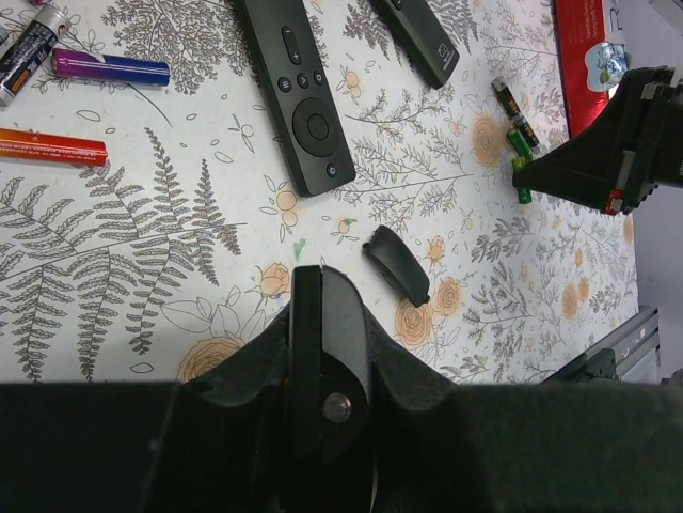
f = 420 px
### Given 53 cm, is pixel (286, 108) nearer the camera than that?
yes

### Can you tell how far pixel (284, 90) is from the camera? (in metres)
0.215

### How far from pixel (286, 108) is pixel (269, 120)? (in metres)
0.013

